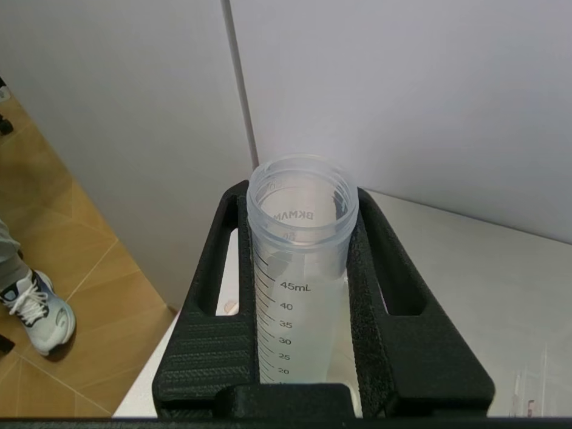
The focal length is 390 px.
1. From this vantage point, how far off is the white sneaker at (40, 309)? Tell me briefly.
Looks like 112.4 centimetres.
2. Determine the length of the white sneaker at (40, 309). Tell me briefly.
I'd guess 22.6 centimetres.
